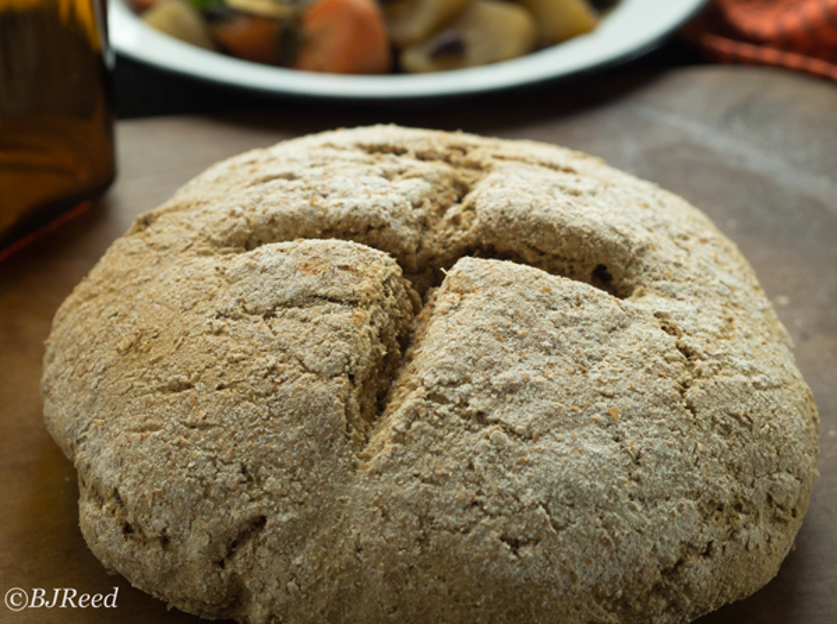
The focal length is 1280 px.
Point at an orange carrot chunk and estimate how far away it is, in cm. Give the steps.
Position in the image: (250, 38)
Endpoints: (211, 27), (278, 46)
Span in pixels = sqrt((278 - 211)**2 + (46 - 27)**2) = 70 px
True span ~ 2.7 cm
Depth = focal length * true span / span in pixels = 1280 * 2.7 / 70 = 49.4 cm
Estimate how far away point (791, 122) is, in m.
0.467
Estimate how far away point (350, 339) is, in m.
0.316
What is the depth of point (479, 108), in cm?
48.2
